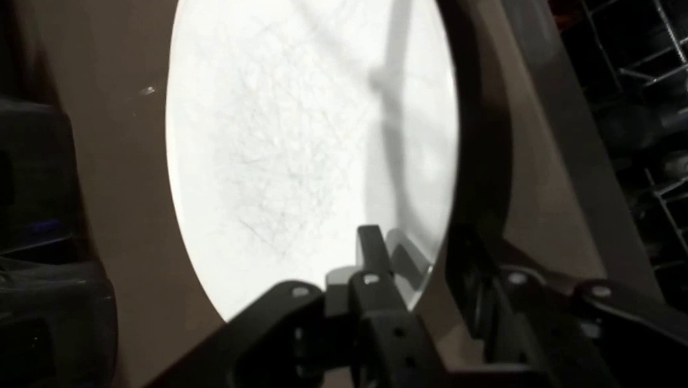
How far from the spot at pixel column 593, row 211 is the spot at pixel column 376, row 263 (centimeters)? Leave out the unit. 7.5
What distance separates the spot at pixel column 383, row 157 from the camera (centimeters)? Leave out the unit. 19.7
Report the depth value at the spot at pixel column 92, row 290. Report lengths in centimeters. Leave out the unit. 47.3
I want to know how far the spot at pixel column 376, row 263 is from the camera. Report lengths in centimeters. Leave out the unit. 13.9
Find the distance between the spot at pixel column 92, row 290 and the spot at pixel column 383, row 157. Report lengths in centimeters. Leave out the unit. 39.7
